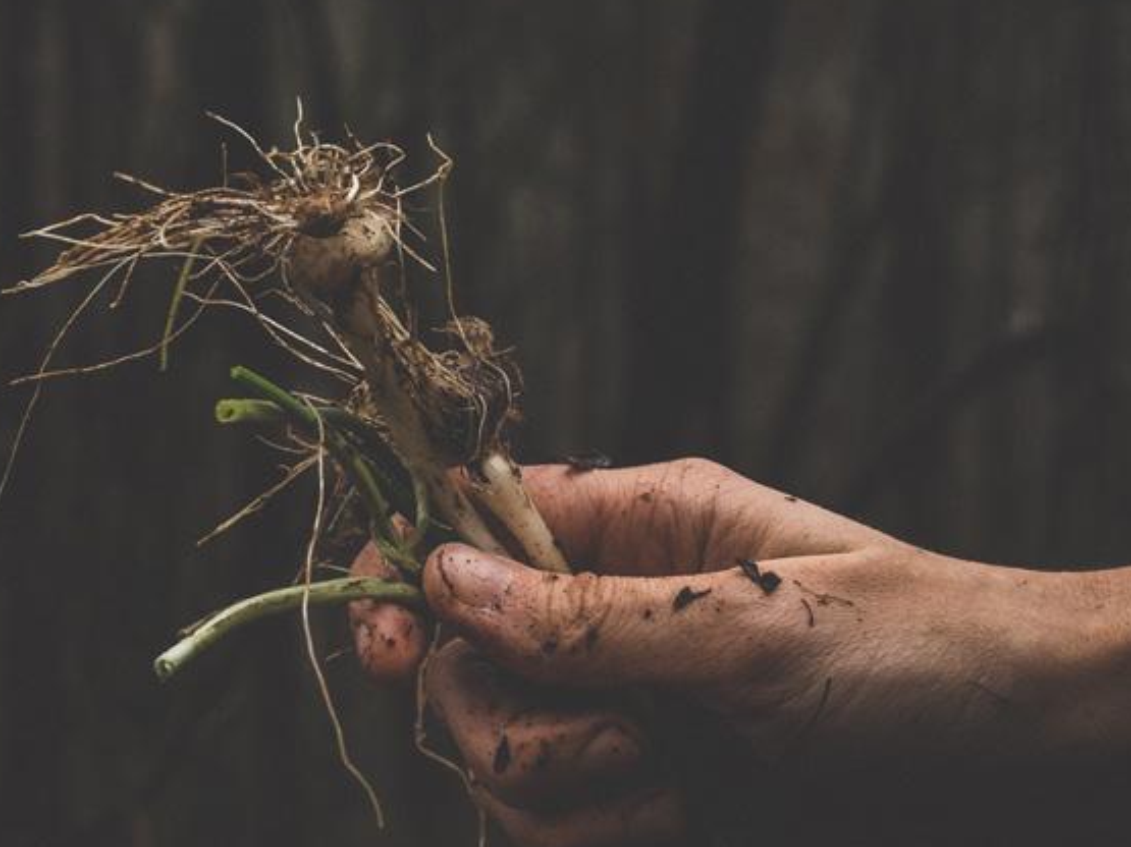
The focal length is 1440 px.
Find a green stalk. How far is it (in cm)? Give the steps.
Pixel: (280, 607)
Opposite edges: (155, 660), (408, 583)
Size in pixels = sqrt((408 - 155)^2 + (660 - 583)^2) = 264 px
Real size ≈ 5.6 cm
Distance from the camera = focal length * real size / size in pixels = 1440 * 5.6 / 264 = 30.5 cm
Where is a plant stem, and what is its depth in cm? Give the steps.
Pixel: (406, 416)
Opposite edges: (347, 298), (490, 552)
Size in pixels = sqrt((490 - 347)^2 + (552 - 298)^2) = 291 px
Real size ≈ 6.7 cm
Distance from the camera = focal length * real size / size in pixels = 1440 * 6.7 / 291 = 33.2 cm
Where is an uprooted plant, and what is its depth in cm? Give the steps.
Pixel: (339, 326)
Opposite edges: (210, 192), (534, 565)
Size in pixels = sqrt((534 - 210)^2 + (565 - 192)^2) = 494 px
Real size ≈ 11.4 cm
Distance from the camera = focal length * real size / size in pixels = 1440 * 11.4 / 494 = 33.2 cm
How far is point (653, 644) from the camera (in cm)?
30.4
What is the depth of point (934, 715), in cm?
31.4
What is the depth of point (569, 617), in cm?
30.5
